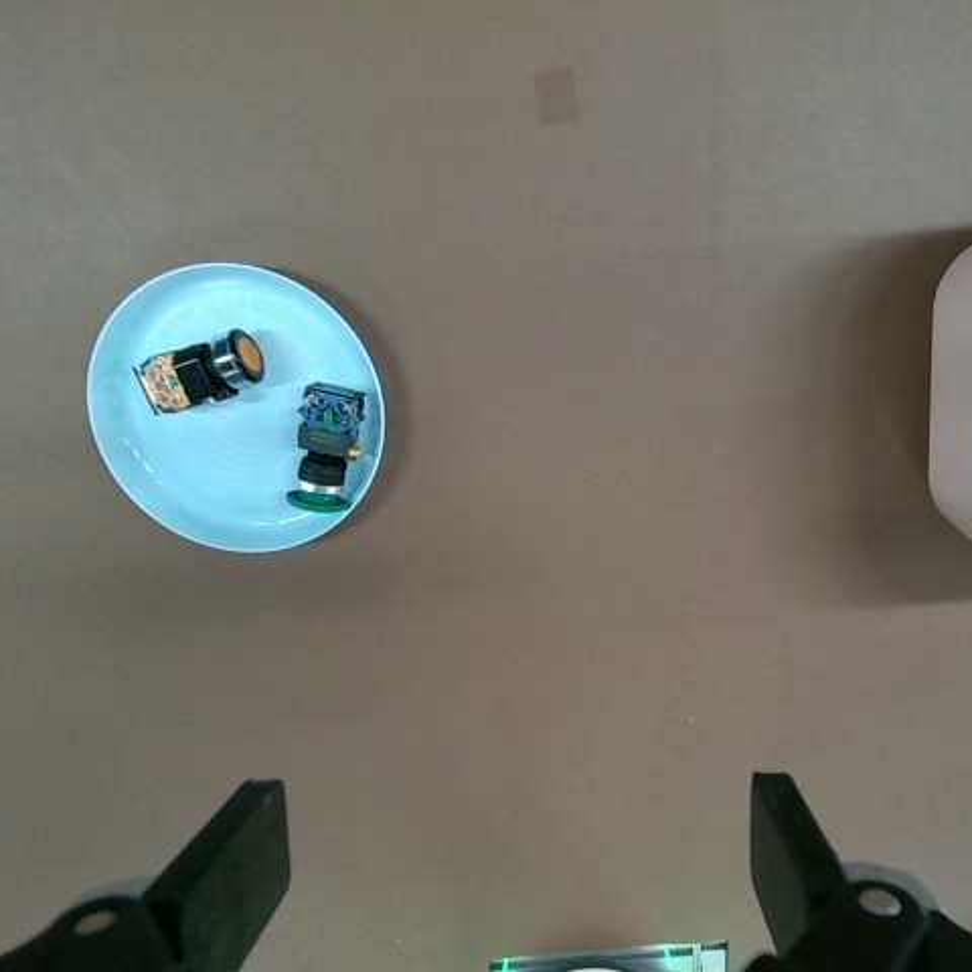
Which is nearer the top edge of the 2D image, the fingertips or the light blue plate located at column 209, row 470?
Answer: The light blue plate located at column 209, row 470.
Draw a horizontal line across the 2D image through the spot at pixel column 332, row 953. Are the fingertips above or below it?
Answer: Above.
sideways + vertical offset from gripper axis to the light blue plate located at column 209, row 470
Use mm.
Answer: 232 millimetres left; 47 millimetres up.
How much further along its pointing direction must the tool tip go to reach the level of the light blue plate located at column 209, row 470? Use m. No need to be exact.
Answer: 0.36 metres.
